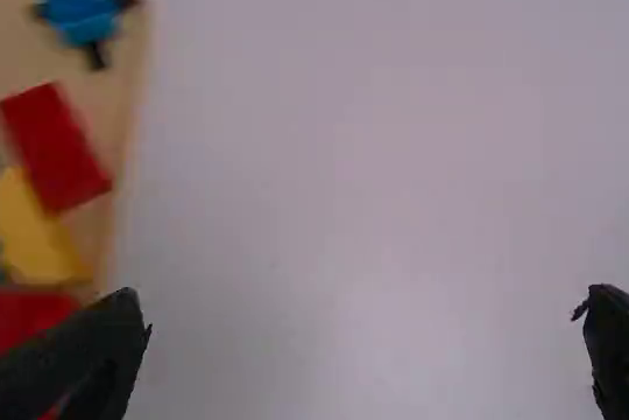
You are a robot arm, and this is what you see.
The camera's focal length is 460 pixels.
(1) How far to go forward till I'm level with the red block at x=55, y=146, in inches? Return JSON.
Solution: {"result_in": 5.7}
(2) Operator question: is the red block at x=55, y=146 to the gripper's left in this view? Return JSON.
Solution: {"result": true}
